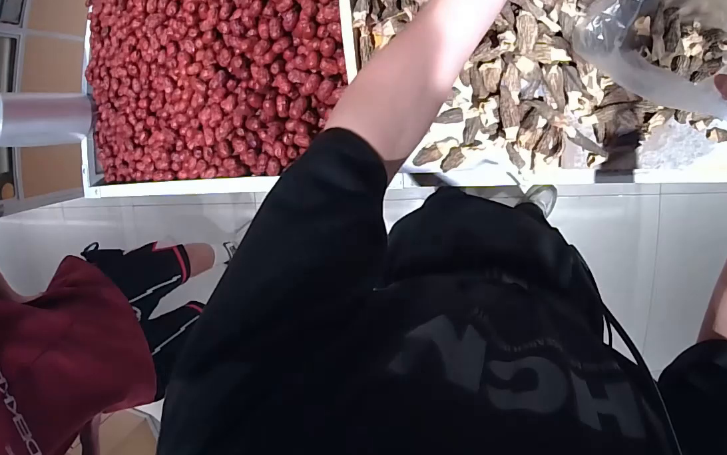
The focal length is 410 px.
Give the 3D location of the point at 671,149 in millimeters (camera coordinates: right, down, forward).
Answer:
(457, -114, 474)

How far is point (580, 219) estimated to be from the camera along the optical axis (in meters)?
1.35

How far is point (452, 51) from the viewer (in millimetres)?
307

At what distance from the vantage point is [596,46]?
353mm

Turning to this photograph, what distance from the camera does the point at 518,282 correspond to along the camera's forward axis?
0.42m

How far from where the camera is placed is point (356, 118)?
30.3 cm

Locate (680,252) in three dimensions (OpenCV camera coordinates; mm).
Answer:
(1208, 123, 1226)

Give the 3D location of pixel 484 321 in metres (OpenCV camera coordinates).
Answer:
(0.090, 0.073, 0.298)

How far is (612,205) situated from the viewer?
128.5 cm

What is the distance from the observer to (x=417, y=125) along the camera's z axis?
323mm

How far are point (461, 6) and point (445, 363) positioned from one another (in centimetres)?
27.3

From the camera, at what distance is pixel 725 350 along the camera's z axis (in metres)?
0.26

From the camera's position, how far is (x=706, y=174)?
0.48m
